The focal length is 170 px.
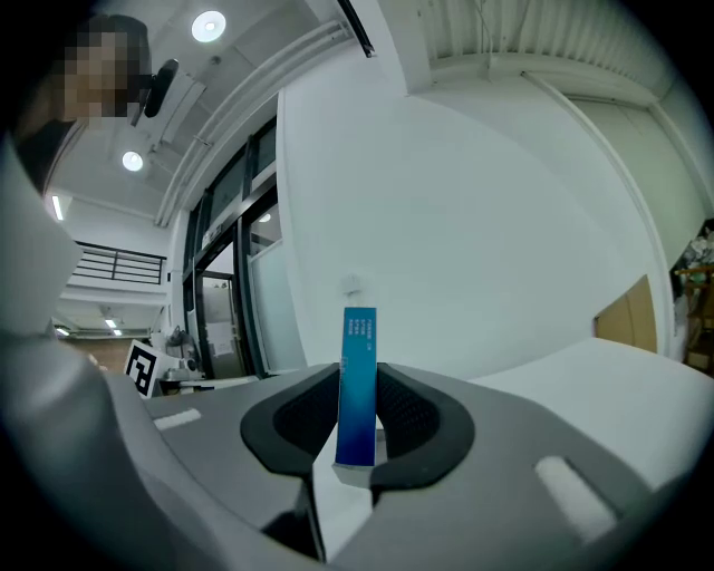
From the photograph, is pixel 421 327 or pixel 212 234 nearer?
pixel 421 327

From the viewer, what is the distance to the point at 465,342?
0.589m

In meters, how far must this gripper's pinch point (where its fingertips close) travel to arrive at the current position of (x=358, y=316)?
0.032

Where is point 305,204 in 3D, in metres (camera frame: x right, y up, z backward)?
(-0.326, 0.498, -0.991)

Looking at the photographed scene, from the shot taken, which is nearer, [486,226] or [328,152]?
[486,226]

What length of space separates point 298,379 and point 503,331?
30.77 inches

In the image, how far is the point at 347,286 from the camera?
2.656ft

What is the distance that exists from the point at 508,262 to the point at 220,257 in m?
3.396

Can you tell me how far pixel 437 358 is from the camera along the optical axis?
62.6cm

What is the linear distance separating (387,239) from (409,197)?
0.233m

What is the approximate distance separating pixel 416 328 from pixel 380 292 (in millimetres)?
220

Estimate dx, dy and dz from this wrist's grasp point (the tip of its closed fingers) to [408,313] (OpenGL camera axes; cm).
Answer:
(23.2, -8.1, -58.9)

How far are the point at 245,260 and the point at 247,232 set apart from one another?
1.292 ft

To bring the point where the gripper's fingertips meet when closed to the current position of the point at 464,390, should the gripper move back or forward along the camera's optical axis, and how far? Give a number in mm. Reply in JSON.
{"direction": "back", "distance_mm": 46}

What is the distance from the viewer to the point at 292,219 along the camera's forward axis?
1.018m

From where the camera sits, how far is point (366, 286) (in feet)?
2.567

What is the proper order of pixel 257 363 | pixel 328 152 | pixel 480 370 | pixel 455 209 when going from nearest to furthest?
pixel 480 370 → pixel 455 209 → pixel 328 152 → pixel 257 363

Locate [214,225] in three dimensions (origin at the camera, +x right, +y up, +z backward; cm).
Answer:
(-272.2, 109.6, -258.4)

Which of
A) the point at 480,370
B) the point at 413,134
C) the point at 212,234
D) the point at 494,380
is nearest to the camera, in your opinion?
the point at 494,380

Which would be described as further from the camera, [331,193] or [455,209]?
[331,193]

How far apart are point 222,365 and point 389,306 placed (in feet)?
9.989

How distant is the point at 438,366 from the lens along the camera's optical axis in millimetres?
620

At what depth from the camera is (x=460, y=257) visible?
63.0 cm

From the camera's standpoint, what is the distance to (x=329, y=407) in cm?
8.6

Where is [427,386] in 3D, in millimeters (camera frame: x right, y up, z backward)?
(34, -50, -70)

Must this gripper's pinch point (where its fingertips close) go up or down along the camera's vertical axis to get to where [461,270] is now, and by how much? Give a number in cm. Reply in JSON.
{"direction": "up", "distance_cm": 10.3}

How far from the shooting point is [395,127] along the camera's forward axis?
0.798 meters
